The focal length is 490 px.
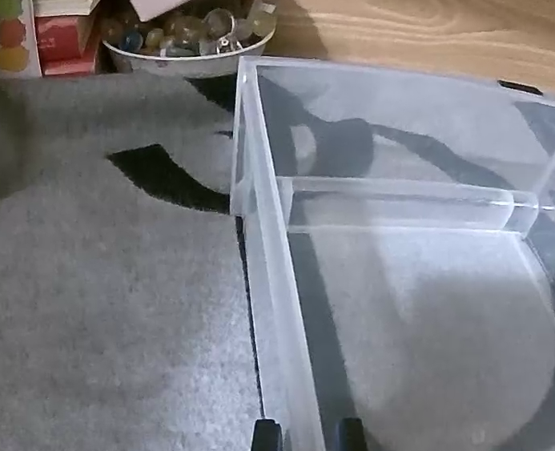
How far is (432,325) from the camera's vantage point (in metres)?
0.19

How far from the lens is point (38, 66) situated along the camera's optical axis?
0.23 m

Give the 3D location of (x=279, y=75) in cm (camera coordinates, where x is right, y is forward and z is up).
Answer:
(0.0, 17.8, 5.6)

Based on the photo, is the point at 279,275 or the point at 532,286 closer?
the point at 279,275

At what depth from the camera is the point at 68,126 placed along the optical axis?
239mm

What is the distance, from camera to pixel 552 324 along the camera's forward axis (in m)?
0.20

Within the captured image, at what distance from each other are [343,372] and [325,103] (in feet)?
0.34

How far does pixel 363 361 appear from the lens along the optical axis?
17.4 centimetres

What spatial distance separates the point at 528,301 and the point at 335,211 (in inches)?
3.92

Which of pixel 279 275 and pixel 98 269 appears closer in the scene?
pixel 279 275

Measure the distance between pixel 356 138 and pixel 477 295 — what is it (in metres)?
0.09

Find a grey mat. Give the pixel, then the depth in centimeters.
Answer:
(69, 355), 16.4 centimeters

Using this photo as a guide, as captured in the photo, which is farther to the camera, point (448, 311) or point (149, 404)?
point (448, 311)

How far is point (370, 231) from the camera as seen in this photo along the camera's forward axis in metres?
0.23

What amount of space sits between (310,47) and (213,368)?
284mm

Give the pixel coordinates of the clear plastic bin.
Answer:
[533,307]

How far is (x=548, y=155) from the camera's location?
0.706 ft

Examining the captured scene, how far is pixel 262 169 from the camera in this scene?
0.14m

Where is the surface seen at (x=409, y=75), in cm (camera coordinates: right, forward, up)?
(5.1, 18.4, 6.1)
